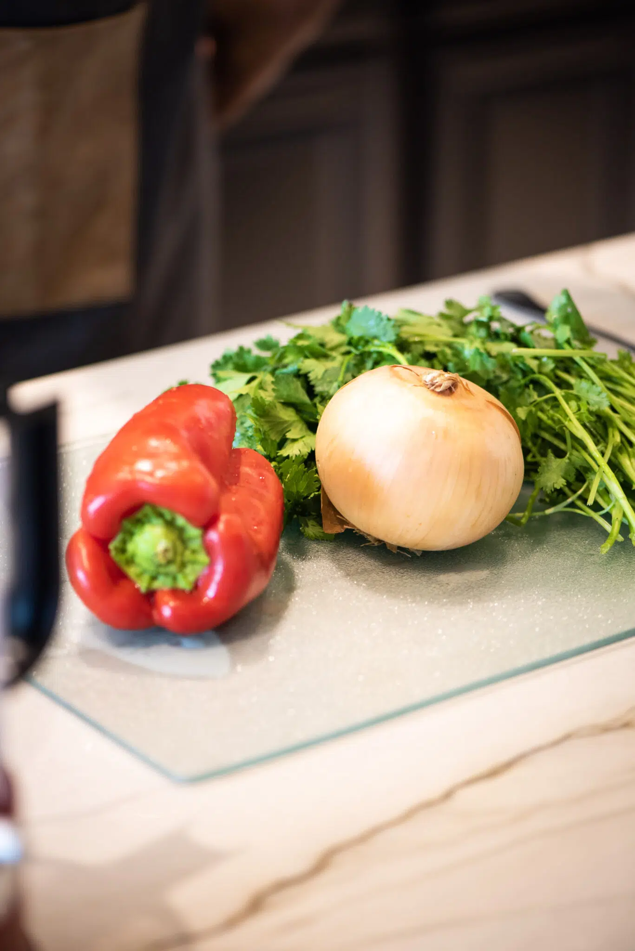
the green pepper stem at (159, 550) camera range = 0.620 m.
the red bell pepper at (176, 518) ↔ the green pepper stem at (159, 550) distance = 0.015 m.
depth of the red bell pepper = 0.627 m.
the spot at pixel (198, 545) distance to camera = 0.627 m.
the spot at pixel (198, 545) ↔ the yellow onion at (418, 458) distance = 0.104 m.
